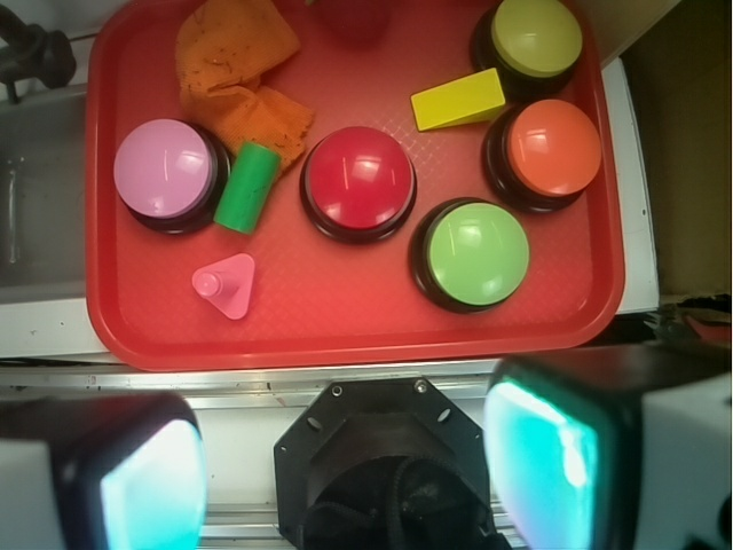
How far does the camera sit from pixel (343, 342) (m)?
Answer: 0.287 m
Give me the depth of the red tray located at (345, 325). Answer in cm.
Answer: 29.4 cm
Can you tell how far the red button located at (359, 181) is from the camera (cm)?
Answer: 26.3 cm
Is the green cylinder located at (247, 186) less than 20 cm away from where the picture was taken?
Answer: no
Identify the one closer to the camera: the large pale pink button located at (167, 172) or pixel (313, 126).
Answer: the large pale pink button located at (167, 172)
